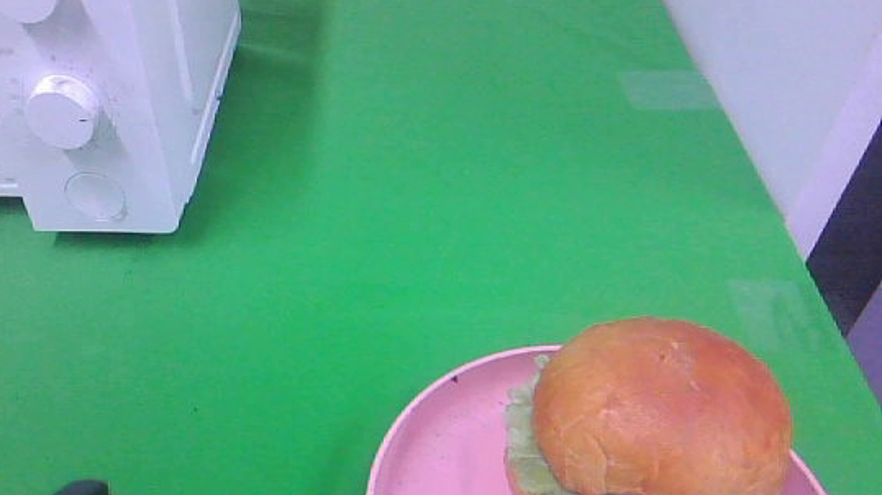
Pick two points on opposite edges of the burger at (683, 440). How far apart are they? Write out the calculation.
Real span: about 11.2 cm
Opposite edges: (507, 460), (792, 428)
Apparent span = sqrt((792 - 507)^2 + (460 - 428)^2) = 287 px
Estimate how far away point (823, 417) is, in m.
0.425
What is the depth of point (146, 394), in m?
0.444
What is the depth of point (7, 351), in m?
0.469
